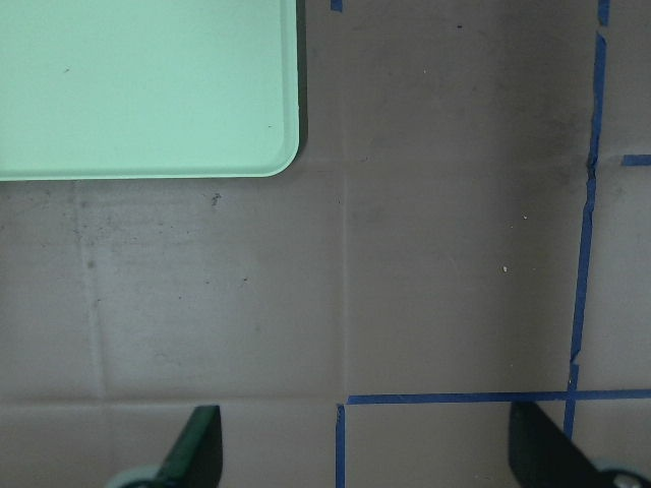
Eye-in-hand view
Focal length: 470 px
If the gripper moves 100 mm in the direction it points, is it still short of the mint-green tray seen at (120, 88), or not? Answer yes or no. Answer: Yes
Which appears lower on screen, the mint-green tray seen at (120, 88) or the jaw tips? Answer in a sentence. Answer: In the frame, the jaw tips appear lower than the mint-green tray seen at (120, 88).
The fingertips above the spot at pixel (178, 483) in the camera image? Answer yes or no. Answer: Yes.
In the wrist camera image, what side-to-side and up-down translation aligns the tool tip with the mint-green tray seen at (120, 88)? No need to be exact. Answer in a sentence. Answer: The move is 199 mm to the left and 173 mm up.
